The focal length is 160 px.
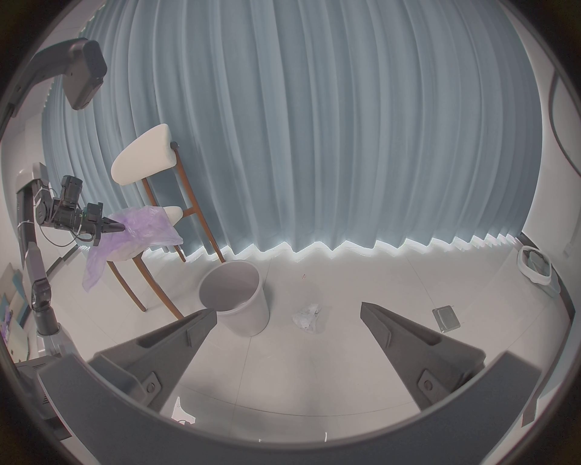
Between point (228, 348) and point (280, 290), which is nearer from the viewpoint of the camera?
point (228, 348)

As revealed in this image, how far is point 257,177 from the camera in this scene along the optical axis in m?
0.718

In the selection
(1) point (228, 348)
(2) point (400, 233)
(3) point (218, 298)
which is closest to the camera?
(1) point (228, 348)

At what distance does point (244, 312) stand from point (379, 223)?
2.498 feet

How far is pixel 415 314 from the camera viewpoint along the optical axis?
0.500 meters

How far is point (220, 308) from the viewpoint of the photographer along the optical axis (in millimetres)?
597

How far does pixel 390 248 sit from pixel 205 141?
44.08 inches

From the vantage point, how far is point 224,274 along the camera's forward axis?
1.949 ft

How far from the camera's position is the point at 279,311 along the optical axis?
0.597m

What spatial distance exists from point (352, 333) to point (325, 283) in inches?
9.84

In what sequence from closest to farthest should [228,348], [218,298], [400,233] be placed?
1. [228,348]
2. [218,298]
3. [400,233]

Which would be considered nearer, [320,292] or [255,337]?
[255,337]

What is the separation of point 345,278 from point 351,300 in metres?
0.119

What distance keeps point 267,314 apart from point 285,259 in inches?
13.56

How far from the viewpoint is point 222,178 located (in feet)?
2.380

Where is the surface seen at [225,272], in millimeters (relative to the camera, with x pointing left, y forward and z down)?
(262, 590, 156)

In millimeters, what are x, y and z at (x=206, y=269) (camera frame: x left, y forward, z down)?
(474, 802, 206)

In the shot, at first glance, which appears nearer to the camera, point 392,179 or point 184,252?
point 392,179

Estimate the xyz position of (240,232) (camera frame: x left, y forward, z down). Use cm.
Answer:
(29.1, 88.2, 0.0)

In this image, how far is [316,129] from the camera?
57.5cm

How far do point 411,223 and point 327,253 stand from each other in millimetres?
504

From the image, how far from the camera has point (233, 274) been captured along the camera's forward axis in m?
0.590

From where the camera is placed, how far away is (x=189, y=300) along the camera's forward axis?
0.635 m
